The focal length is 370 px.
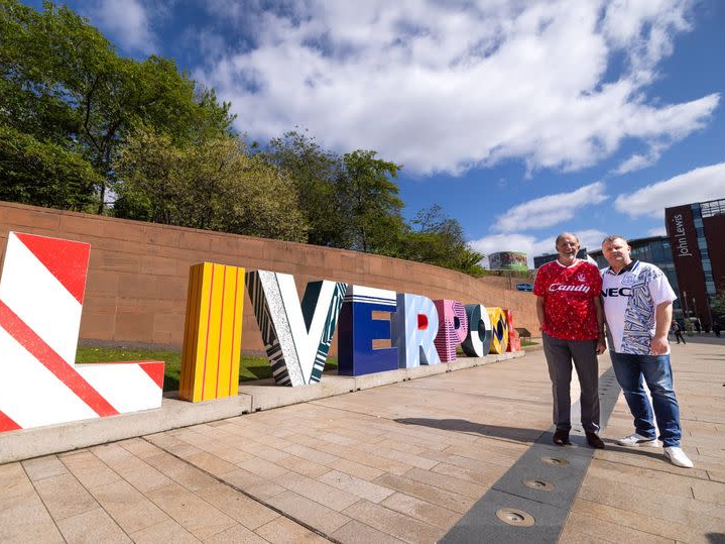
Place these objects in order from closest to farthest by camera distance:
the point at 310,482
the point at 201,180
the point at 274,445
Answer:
the point at 310,482 → the point at 274,445 → the point at 201,180

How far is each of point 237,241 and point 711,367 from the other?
1437 centimetres

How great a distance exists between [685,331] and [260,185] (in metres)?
71.5

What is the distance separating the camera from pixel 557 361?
394cm

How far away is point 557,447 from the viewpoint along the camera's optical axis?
150 inches

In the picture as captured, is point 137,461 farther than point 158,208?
No

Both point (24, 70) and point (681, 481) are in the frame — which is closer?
point (681, 481)

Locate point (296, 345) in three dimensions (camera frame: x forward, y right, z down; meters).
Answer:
(6.04, -1.09, 1.22)

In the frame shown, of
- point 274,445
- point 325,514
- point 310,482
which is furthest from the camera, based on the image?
point 274,445

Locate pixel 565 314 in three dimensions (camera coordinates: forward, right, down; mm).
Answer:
(3865, 2065, 433)

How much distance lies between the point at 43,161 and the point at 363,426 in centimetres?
1510

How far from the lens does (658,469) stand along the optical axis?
10.6 feet

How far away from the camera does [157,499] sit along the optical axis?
8.31ft

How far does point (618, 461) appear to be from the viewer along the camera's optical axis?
343 centimetres

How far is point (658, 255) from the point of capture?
3259 inches

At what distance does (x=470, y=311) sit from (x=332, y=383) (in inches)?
264

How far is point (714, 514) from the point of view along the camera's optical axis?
245cm

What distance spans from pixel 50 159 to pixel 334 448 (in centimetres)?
1509

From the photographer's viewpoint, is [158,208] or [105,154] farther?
[105,154]

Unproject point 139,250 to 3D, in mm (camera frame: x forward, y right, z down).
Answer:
(9482, -5919, -563)

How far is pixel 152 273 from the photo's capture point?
960cm

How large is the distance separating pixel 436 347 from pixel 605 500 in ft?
25.2

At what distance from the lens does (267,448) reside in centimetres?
366
